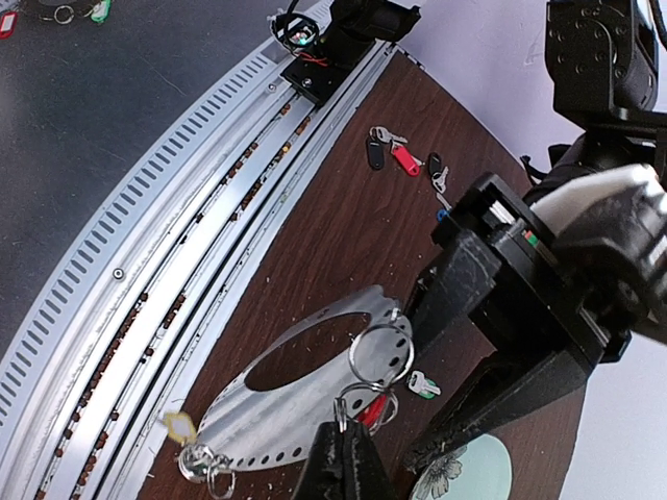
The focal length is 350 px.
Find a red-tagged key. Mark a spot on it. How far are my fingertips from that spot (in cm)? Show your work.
Where the fingertips would meet: pixel (343, 437), depth: about 9.2 cm
Red-tagged key: pixel (399, 151), depth: about 46.3 cm
Ahead = object depth - fingertip depth = 46.3 - 9.2 = 37.1 cm
Right of the fingertips: about 8.2 cm
Down from the fingertips: about -18.4 cm
Distance = sqrt(ahead^2 + right^2 + down^2) = sqrt(37.1^2 + 8.2^2 + (-18.4)^2) = 42.2 cm
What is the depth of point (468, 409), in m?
0.132
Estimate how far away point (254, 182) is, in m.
0.359
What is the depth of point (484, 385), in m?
0.143
